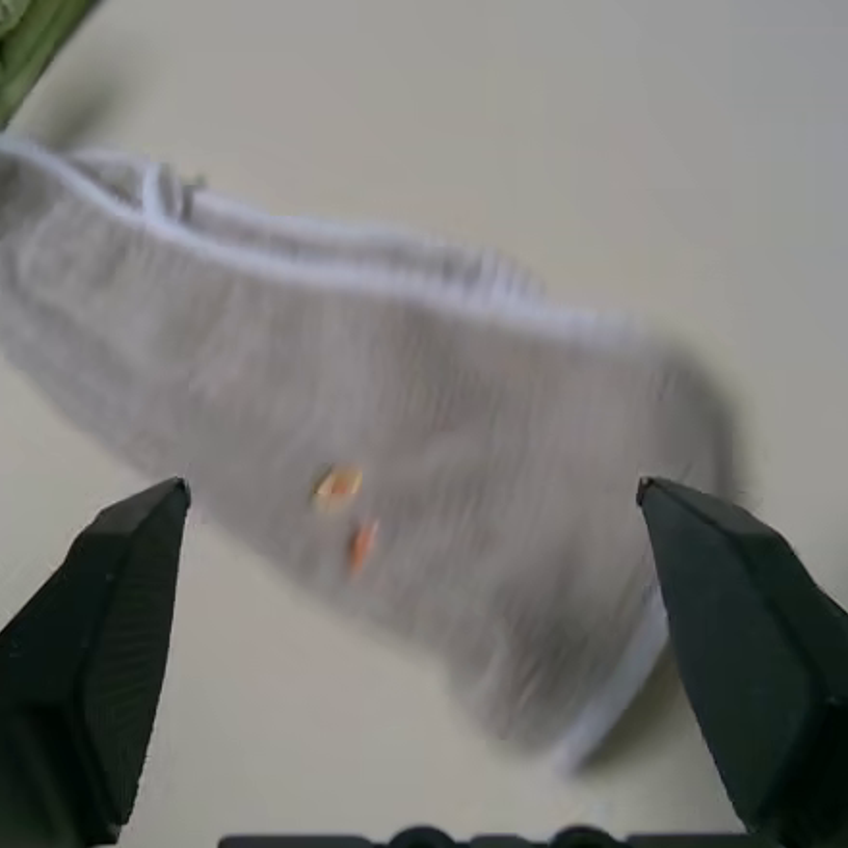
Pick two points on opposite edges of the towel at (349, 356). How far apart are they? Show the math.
Real size ~ 13.3 cm
Edges: (223, 524), (436, 241)
Size in pixels = sqrt((436 - 223)**2 + (524 - 241)**2) = 354 px
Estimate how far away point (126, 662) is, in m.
0.09
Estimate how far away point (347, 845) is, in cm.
6.5
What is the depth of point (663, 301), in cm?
23.2
